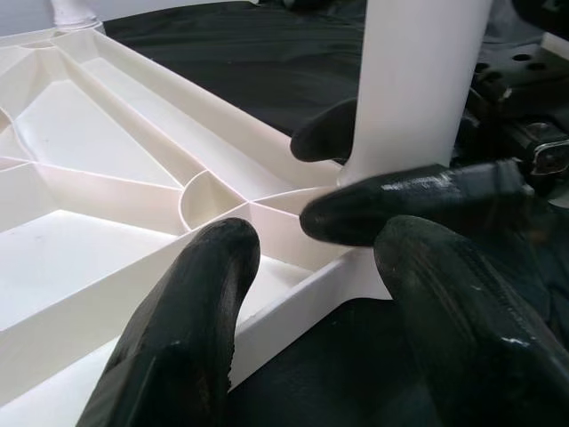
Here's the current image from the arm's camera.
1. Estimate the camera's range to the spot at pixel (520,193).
I'd say 3.9 inches.
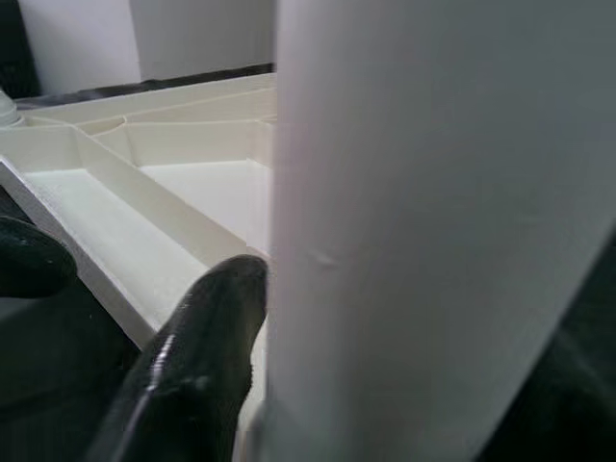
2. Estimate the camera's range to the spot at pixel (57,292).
I'd say 4.2 inches.
